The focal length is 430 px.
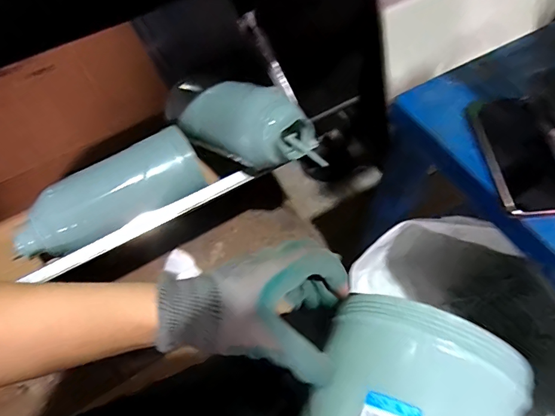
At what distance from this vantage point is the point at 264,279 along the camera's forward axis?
1.084 ft

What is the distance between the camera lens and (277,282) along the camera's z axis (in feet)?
1.099

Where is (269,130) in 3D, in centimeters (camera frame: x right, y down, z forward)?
(-1.3, -13.1, 72.0)

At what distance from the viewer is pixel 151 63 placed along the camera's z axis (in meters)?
1.188

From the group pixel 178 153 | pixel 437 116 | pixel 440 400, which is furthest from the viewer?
pixel 178 153

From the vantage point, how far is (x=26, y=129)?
3.496ft

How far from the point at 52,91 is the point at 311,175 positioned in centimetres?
72.6

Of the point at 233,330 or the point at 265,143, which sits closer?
the point at 233,330

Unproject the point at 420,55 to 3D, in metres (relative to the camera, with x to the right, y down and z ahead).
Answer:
(0.355, -0.380, 1.069)

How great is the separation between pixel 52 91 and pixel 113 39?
0.640 ft

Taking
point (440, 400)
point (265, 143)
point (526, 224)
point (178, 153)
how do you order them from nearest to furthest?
point (440, 400)
point (526, 224)
point (265, 143)
point (178, 153)

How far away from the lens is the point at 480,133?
1.751ft

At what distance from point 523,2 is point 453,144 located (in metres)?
0.944

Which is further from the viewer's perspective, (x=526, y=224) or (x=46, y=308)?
(x=526, y=224)

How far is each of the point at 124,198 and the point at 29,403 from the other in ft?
1.582

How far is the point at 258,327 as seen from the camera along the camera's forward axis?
31.8cm

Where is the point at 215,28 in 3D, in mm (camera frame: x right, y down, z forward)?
(-134, -388, 930)

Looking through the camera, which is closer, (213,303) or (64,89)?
(213,303)

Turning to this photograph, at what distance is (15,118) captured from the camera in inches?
40.47

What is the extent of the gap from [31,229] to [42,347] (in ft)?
1.892

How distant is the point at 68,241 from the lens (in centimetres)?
81.4

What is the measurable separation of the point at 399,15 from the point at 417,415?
0.931 m

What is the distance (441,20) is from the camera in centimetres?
106.4
